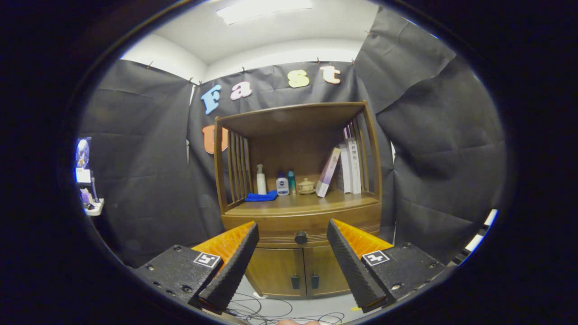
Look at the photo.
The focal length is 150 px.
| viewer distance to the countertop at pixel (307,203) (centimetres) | 54.0 |
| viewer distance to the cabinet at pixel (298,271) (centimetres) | 40.6 |
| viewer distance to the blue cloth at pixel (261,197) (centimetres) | 63.8 |
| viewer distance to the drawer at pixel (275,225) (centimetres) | 42.4 |
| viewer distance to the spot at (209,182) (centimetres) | 112.1 |
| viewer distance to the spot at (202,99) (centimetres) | 115.8 |
